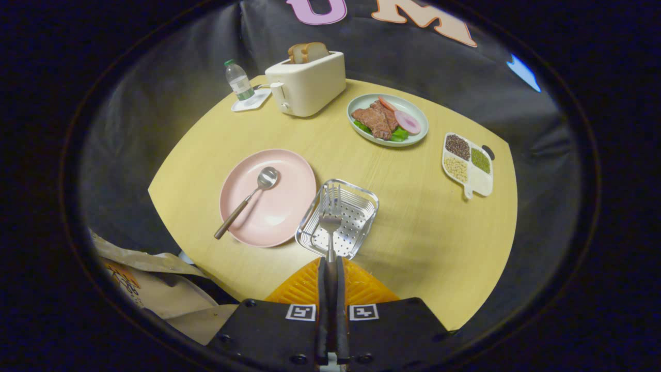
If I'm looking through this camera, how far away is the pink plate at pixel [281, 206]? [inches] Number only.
12.1

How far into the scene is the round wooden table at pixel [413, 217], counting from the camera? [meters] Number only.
0.285

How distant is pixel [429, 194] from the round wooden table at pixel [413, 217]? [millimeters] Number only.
66

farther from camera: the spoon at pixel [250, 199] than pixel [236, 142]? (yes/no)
No

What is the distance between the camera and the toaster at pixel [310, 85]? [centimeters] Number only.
29.7

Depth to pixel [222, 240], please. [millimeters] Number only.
295

